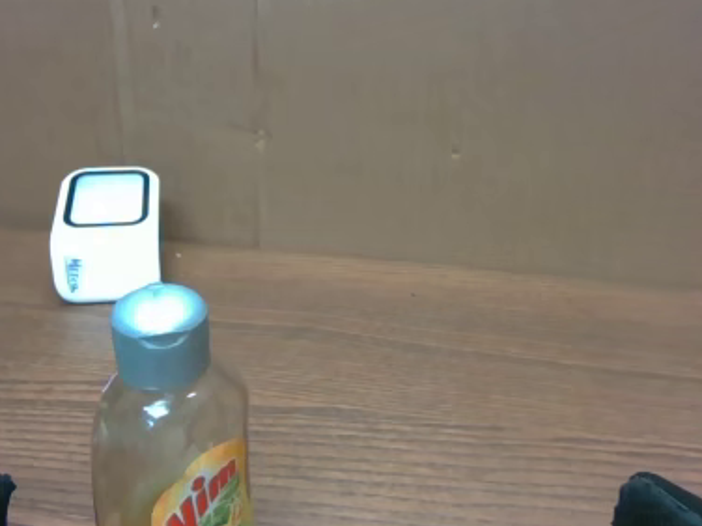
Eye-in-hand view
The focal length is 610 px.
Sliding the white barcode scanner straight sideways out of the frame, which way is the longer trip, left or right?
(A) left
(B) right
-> B
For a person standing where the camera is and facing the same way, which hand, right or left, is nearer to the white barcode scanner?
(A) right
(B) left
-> B
